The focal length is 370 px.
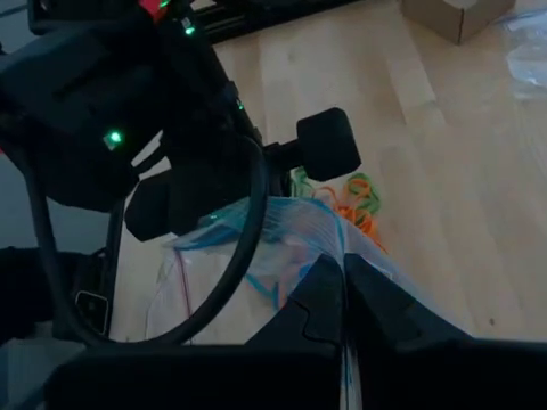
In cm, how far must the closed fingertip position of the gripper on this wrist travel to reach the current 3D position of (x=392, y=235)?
28.5

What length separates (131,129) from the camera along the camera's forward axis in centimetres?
18.7

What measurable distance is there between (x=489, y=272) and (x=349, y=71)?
0.311m

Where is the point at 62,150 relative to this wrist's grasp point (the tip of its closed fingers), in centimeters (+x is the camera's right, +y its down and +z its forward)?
(-11.1, -4.3, 6.1)

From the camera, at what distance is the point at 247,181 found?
0.218 metres

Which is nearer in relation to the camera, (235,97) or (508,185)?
(235,97)

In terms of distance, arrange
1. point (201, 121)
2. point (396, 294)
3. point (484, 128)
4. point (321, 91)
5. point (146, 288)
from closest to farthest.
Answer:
point (396, 294), point (201, 121), point (484, 128), point (146, 288), point (321, 91)

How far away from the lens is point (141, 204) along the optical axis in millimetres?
290

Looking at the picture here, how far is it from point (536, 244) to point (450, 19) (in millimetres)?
293

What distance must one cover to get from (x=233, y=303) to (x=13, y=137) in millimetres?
269

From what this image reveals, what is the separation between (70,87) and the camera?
0.167 meters

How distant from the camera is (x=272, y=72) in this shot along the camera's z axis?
0.536 meters

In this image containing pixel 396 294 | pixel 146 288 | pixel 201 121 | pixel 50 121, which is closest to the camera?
pixel 396 294

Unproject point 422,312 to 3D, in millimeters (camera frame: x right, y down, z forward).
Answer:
(27, 20, 66)

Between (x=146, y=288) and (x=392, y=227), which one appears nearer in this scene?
(x=392, y=227)

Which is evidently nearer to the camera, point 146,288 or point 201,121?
point 201,121

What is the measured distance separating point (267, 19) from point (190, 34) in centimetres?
41.4

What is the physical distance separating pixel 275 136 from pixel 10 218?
154.1cm

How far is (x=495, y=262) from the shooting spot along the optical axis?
0.330m

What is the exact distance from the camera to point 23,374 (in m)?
1.176

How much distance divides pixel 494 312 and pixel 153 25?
338 millimetres

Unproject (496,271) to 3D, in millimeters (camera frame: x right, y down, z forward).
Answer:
(206, 62, 326)

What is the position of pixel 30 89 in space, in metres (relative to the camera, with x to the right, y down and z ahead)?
(-0.099, -0.047, 0.157)

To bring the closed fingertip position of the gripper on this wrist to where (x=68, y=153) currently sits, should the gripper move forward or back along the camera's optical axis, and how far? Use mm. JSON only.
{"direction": "forward", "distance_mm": 61}

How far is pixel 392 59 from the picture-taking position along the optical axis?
1.577ft

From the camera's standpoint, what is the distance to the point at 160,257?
449mm

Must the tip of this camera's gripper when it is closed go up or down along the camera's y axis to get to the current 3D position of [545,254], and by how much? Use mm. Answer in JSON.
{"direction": "down", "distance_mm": 27}
